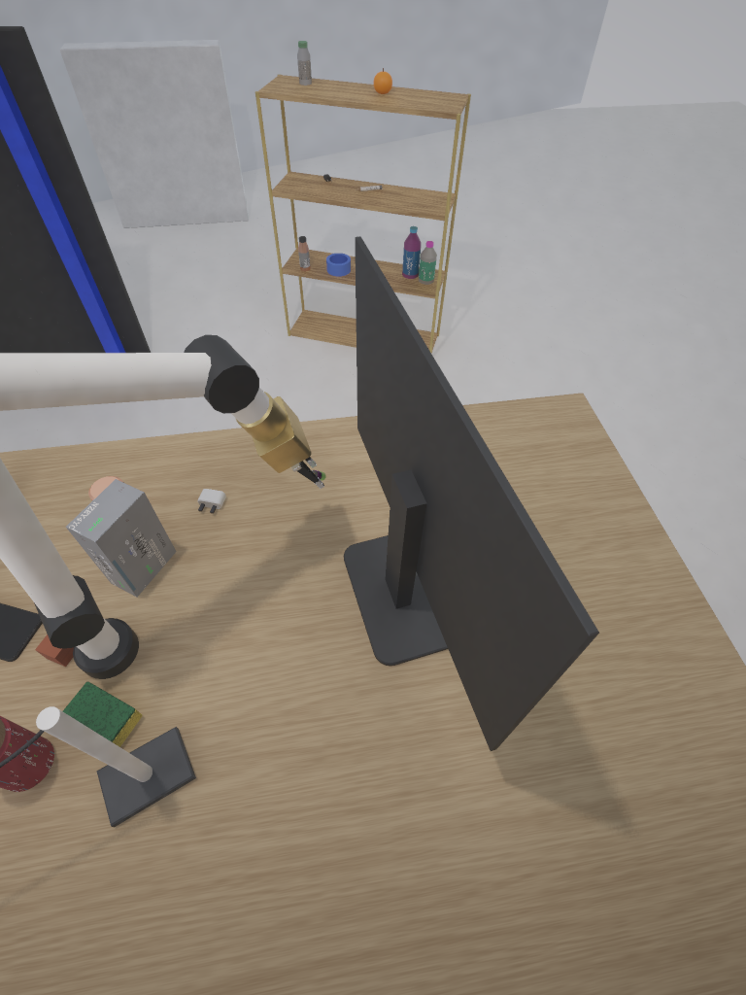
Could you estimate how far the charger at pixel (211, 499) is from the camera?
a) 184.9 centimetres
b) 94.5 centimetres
b

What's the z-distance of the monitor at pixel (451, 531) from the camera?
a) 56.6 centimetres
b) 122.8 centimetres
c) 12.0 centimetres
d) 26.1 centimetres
a

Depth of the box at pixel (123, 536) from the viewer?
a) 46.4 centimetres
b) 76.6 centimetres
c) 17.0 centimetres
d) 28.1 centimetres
b

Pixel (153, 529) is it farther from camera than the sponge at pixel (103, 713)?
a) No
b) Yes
b

